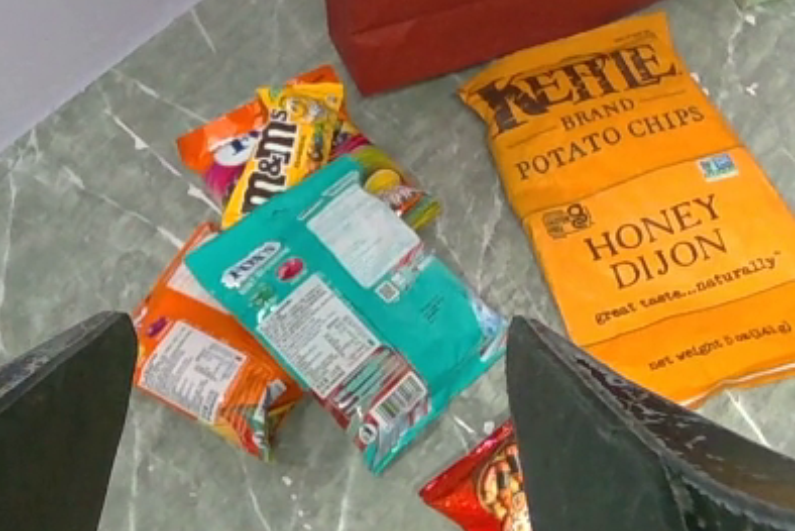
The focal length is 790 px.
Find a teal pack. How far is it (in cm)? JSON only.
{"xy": [321, 273], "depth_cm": 49.0}
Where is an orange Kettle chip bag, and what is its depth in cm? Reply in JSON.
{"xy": [685, 275], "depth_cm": 51.0}
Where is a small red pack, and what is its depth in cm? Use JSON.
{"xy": [479, 491], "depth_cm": 44.2}
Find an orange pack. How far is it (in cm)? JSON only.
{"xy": [200, 364], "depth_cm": 48.8}
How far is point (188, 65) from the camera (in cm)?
68.1
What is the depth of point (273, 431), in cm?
49.4
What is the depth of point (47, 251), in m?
0.602
